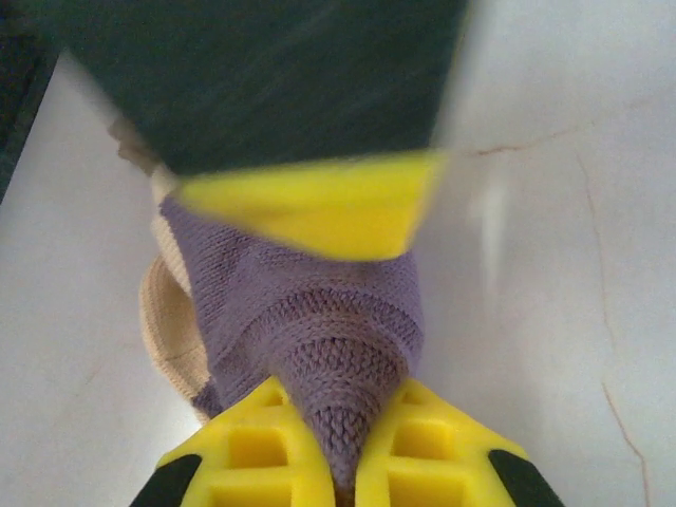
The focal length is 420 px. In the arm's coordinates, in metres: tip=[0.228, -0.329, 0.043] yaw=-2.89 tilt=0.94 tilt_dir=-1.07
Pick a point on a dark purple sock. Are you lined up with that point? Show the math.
Dark purple sock: pixel (318, 306)
Where the gripper would land if it went straight down: (345, 407)
Error right in the image ≈ 0.003 m
Error up in the image ≈ 0.016 m
Image right, in the arm's axes = (cos(yaw), sin(yaw)) = (cos(-2.89), sin(-2.89)) = (-0.969, -0.249)
Image up, in the arm's axes = (-sin(yaw), cos(yaw)) = (0.249, -0.969)
Move = error right · image right + error up · image up = 0.003 · (-0.969, -0.249) + 0.016 · (0.249, -0.969) = (0.001, -0.016) m
New position = tip + move = (0.228, -0.329) + (0.001, -0.016) = (0.229, -0.345) m
Length of the move = √(0.001² + (-0.016)²) = 0.016 m
Lined up (within 0.02 m)? 0.016 < 0.02, so yes
